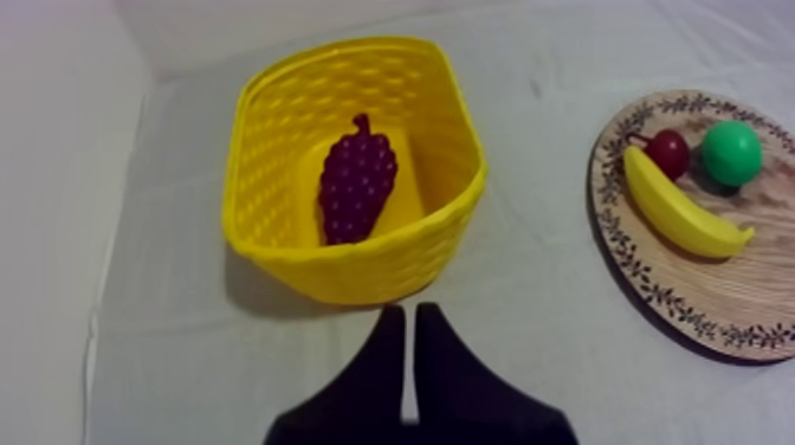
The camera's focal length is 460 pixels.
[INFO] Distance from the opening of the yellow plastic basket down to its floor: 0.112 m
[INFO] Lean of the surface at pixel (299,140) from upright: 16°
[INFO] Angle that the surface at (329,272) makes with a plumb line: 5°
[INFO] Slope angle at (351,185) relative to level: 18°
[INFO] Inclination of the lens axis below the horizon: 56°
